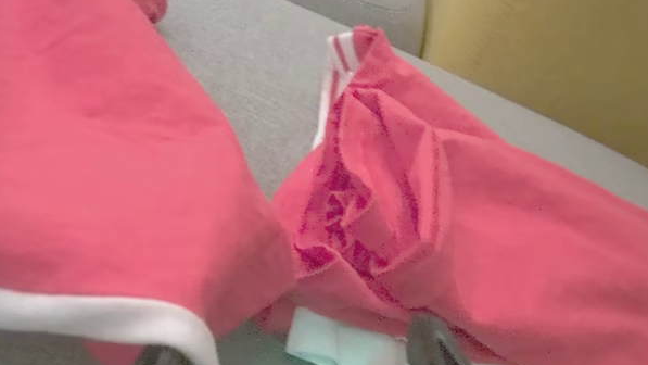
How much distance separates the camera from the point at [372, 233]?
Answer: 16.9 cm
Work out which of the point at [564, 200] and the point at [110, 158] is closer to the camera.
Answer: the point at [110, 158]
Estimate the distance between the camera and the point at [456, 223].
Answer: 20.6 cm
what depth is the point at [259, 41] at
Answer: 32.9 cm
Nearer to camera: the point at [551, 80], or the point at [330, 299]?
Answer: the point at [330, 299]
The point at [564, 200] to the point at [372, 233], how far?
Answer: 11.8 cm
